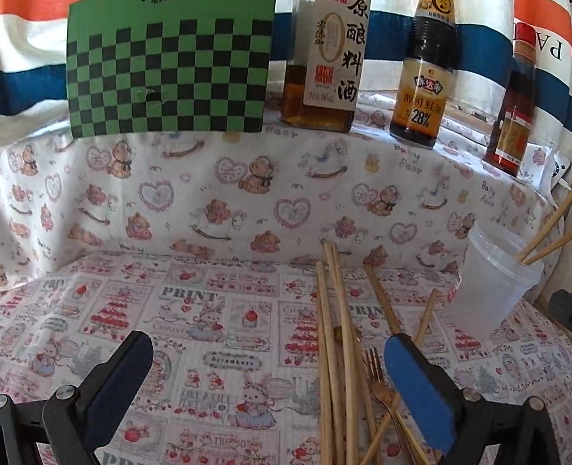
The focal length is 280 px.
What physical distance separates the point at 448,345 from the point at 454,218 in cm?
15.2

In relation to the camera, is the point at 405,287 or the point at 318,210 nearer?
the point at 318,210

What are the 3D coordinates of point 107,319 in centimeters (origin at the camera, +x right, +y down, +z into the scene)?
(-15.6, 7.4, 19.6)

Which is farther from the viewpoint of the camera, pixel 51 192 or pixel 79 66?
pixel 51 192

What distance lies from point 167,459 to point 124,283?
178 mm

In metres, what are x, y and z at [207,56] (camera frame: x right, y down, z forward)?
(-0.054, -0.130, 0.167)

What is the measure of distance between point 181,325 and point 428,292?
27.3 centimetres

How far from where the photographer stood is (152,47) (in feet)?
0.507

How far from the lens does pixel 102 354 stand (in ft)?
0.543

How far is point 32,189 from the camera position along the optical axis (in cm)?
21.7

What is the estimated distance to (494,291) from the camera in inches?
8.03

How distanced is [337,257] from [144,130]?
0.731 ft

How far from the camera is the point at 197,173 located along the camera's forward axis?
0.769 feet

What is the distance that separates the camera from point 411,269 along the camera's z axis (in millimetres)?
328

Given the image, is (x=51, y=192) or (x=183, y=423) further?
(x=51, y=192)

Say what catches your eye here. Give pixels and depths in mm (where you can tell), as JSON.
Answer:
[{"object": "cooking wine bottle", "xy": [329, 40], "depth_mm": 196}, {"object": "green checkered box", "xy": [172, 58], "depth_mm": 163}, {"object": "oyster sauce bottle", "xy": [430, 58], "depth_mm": 226}, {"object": "gold fork", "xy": [380, 388], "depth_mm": 180}, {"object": "red-capped bottle", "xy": [515, 98]}]

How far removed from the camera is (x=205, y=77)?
0.176 m

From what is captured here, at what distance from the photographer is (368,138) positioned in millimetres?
249
